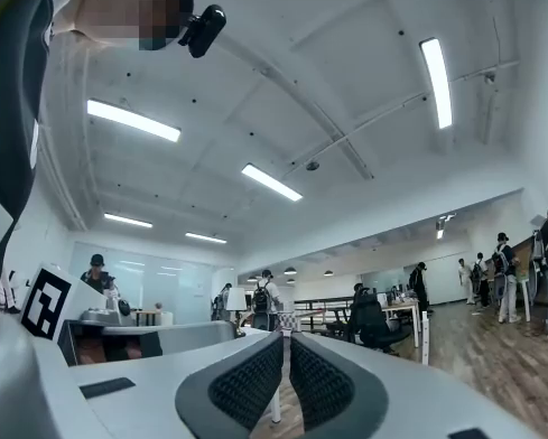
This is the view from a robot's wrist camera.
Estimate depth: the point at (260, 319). about 286.2 cm
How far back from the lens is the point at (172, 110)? about 226.4 cm
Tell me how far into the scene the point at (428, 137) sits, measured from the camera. about 226.3 cm
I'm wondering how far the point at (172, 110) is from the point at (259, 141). about 150.5 cm
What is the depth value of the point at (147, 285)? about 407.6 cm
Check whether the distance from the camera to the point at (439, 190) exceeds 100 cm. yes
